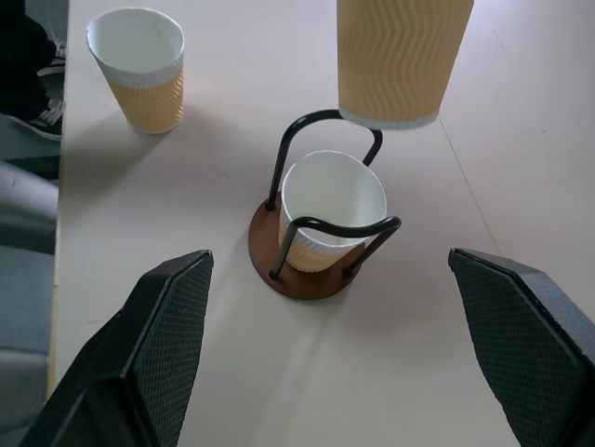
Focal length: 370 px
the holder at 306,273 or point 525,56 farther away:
Point 525,56
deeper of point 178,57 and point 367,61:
Point 178,57
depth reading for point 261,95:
39.8 cm
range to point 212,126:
37.0 cm
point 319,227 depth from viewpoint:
21.0 cm
